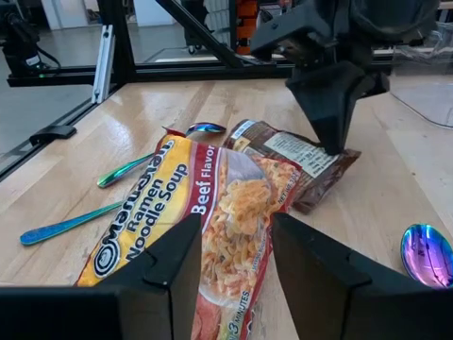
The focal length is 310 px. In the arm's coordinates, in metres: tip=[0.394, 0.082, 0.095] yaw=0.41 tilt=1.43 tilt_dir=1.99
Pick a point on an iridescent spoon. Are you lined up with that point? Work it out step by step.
Iridescent spoon: at (429, 263)
Spot straight below the gripper: below the picture
Error right in the picture ~ 0.119 m
Error up in the picture ~ 0.048 m
Picture right, in the arm's axes = (cos(yaw), sin(yaw)) = (cos(0.41), sin(0.41)) = (0.917, 0.399)
Picture up, in the arm's axes = (-sin(yaw), cos(yaw)) = (-0.399, 0.917)
Move = error right * picture right + error up * picture up = 0.119 * (0.917, 0.399) + 0.048 * (-0.399, 0.917) = (0.090, 0.091) m
Target = tip + move = (0.394, 0.082) + (0.090, 0.091) = (0.484, 0.173) m
Distance to move = sqrt(0.090**2 + 0.091**2) = 0.128 m
Lined up (within 0.02 m)? 0.128 >= 0.02, so no
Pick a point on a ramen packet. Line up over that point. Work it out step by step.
Ramen packet: at (201, 178)
Spot straight below the gripper: below the picture
Error right in the picture ~ -0.015 m
Error up in the picture ~ 0.083 m
Picture right, in the arm's axes = (cos(yaw), sin(yaw)) = (cos(0.41), sin(0.41)) = (0.917, 0.399)
Picture up, in the arm's axes = (-sin(yaw), cos(yaw)) = (-0.399, 0.917)
Move = error right * picture right + error up * picture up = -0.015 * (0.917, 0.399) + 0.083 * (-0.399, 0.917) = (-0.047, 0.070) m
Target = tip + move = (0.394, 0.082) + (-0.047, 0.070) = (0.347, 0.152) m
Distance to move = sqrt((-0.047)**2 + 0.070**2) = 0.084 m
Lined up before moving (within 0.02 m)? 0.084 >= 0.02, so no
